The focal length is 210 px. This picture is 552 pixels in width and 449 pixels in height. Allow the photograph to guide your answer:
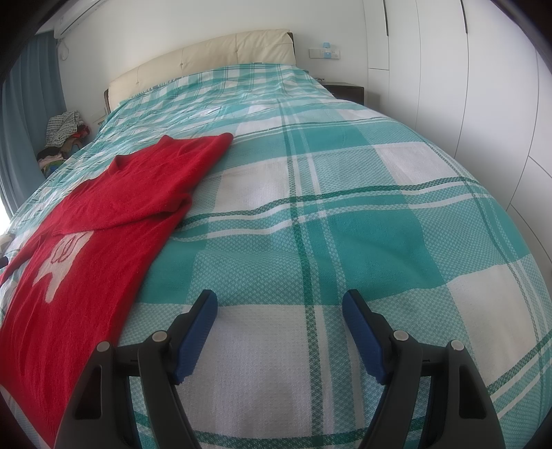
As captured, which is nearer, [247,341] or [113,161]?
[247,341]

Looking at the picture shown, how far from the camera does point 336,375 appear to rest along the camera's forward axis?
86 mm

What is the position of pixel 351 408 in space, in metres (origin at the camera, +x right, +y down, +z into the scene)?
(0.035, 0.081, 0.073)

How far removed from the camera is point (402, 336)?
0.067 m

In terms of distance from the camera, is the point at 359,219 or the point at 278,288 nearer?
the point at 278,288

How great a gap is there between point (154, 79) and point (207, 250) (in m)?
1.754

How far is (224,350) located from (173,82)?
1588 millimetres

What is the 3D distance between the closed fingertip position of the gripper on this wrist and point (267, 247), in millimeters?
38

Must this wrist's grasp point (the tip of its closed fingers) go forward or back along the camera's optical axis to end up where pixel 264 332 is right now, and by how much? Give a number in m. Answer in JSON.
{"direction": "back", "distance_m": 0.025}

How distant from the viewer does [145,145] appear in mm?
388

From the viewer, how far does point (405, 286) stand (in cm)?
11.1

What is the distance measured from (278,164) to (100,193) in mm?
288

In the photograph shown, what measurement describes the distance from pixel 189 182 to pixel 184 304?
133 millimetres

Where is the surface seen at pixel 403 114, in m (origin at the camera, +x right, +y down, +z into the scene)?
(0.808, -0.797, 1.027)

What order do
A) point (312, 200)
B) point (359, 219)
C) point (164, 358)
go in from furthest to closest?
point (312, 200) → point (359, 219) → point (164, 358)

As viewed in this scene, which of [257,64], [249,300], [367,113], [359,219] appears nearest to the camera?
[249,300]

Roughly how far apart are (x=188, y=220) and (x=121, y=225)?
0.088 meters

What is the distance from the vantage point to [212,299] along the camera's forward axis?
0.350ft

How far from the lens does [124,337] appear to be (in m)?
0.102

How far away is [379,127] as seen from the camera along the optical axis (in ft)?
0.771

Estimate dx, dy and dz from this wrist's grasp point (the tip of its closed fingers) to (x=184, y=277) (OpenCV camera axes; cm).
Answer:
(-6.6, -1.0, 0.6)

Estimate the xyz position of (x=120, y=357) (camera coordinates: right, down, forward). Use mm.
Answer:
(-63, 47, 57)

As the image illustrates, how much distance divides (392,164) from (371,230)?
0.091 m

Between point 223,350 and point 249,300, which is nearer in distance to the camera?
point 223,350

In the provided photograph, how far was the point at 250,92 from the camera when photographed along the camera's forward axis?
838 mm

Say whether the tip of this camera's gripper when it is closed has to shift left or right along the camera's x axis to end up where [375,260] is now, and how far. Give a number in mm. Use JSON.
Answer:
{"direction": "right", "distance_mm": 61}

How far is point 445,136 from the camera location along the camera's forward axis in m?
0.708
